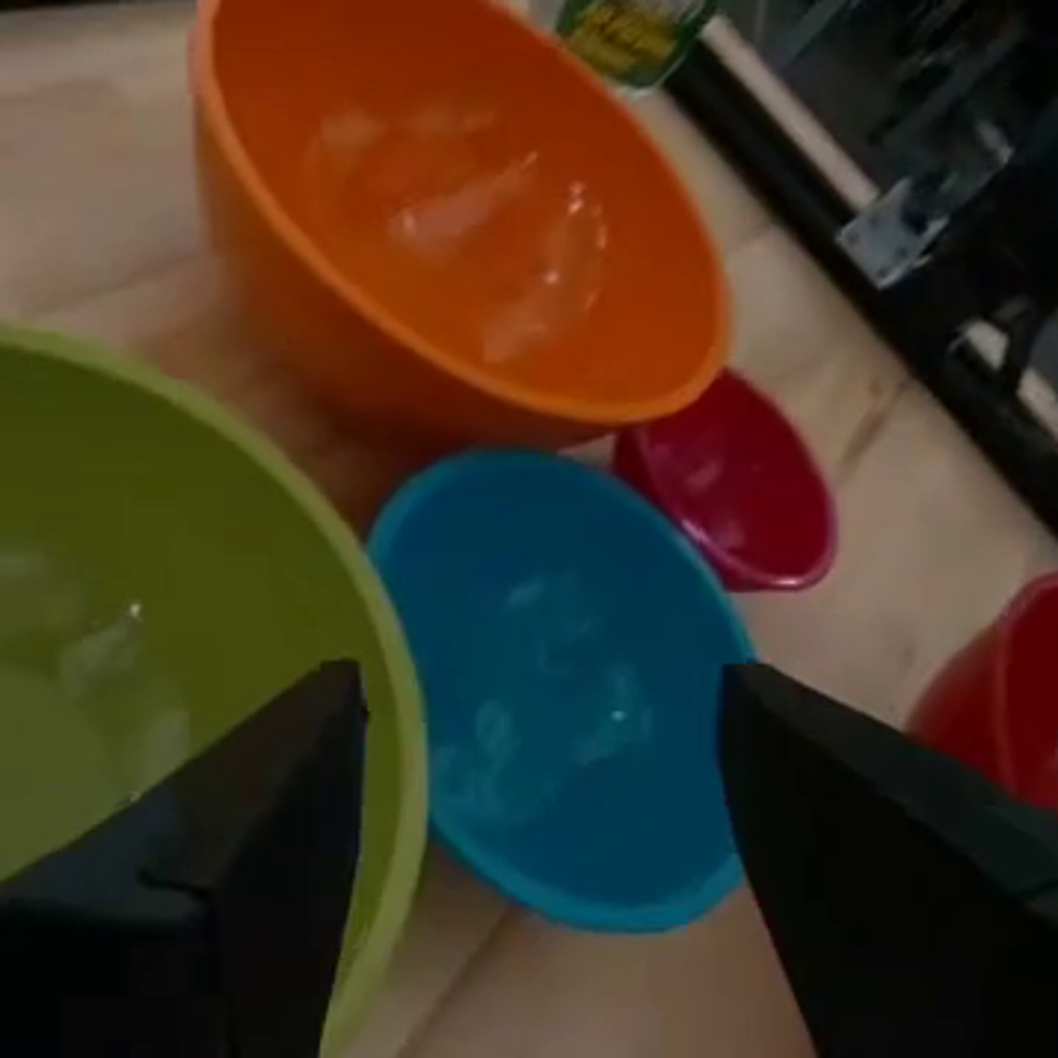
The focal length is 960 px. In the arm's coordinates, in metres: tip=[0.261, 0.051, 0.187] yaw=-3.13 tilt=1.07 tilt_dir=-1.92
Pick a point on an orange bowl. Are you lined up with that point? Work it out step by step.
Orange bowl: at (457, 232)
Where the gripper would land if it went straight down: (95, 992)
Offset right in the image ≈ 0.074 m
Offset up in the image ≈ 0.305 m
Image right, in the arm's axes = (cos(yaw), sin(yaw)) = (cos(-3.13), sin(-3.13)) = (-1.000, -0.012)
Image up, in the arm's axes = (-sin(yaw), cos(yaw)) = (0.012, -1.000)
Move = offset right × image right + offset up × image up = 0.074 × (-1.000, -0.012) + 0.305 × (0.012, -1.000) = (-0.070, -0.306) m
New position = tip + move = (0.261, 0.051) + (-0.070, -0.306) = (0.191, -0.255) m
Distance to move = √((-0.070)² + (-0.306)²) = 0.314 m
Lined up (within 0.02 m)? 0.314 ≥ 0.02, so no
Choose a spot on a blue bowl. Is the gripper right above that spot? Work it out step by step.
Blue bowl: at (570, 623)
Where the gripper would land if it went straight down: (95, 992)
Offset right in the image ≈ 0.133 m
Offset up in the image ≈ 0.133 m
Image right, in the arm's axes = (cos(yaw), sin(yaw)) = (cos(-3.13), sin(-3.13)) = (-1.000, -0.012)
Image up, in the arm's axes = (-sin(yaw), cos(yaw)) = (0.012, -1.000)
Move = offset right × image right + offset up × image up = 0.133 × (-1.000, -0.012) + 0.133 × (0.012, -1.000) = (-0.131, -0.135) m
New position = tip + move = (0.261, 0.051) + (-0.131, -0.135) = (0.130, -0.084) m
Distance to move = √((-0.131)² + (-0.135)²) = 0.188 m
Lined up (within 0.02 m)? 0.188 ≥ 0.02, so no
